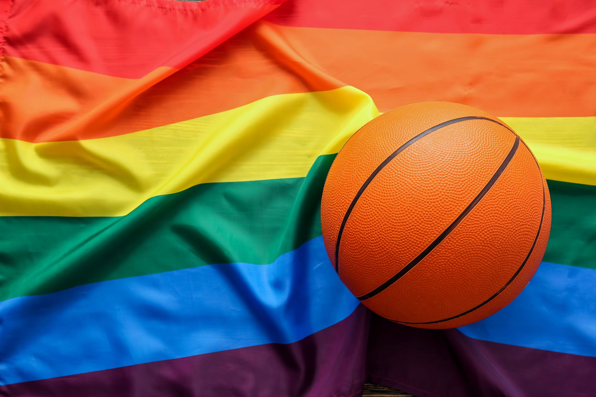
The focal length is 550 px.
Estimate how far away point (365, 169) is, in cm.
60.2
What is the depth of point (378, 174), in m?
0.589
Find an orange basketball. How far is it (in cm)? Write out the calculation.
Location: (436, 214)
Edges: (321, 214), (550, 216)
Size in pixels = sqrt((550 - 321)^2 + (216 - 214)^2) = 229 px
Physical size: about 24.0 cm
Depth = focal length * physical size / size in pixels = 550 * 24.0 / 229 = 57.6 cm
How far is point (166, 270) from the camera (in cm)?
76.0
